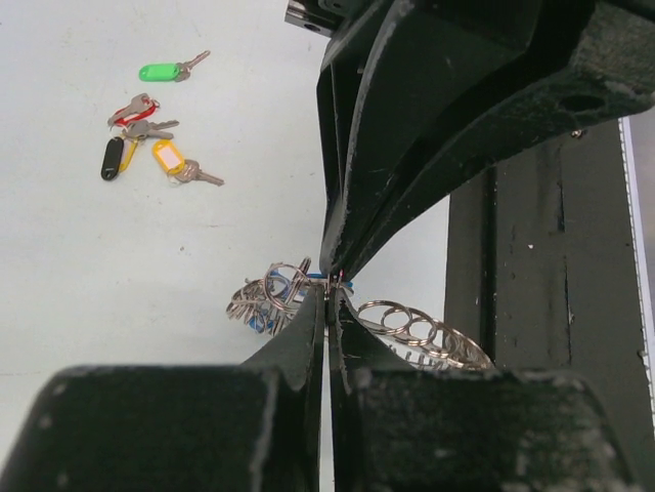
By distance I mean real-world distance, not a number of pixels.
Q: I want to know how far the point at column 446, row 315 is from the point at column 354, row 337.
A: The point at column 446, row 315 and the point at column 354, row 337 are 27.1 centimeters apart.
Q: Is it the point at column 354, row 337 or the point at column 211, row 310 that's closer to the camera?
A: Of the point at column 354, row 337 and the point at column 211, row 310, the one in front from the camera's view is the point at column 354, row 337.
Q: Let me know the depth of the point at column 446, row 315.
A: The estimated depth of the point at column 446, row 315 from the camera is 34.8 centimeters.
Q: I need to know which of the point at column 338, row 110 and the point at column 442, row 242 is farther from the camera.
A: Comparing the point at column 338, row 110 with the point at column 442, row 242, the object at greater depth is the point at column 442, row 242.
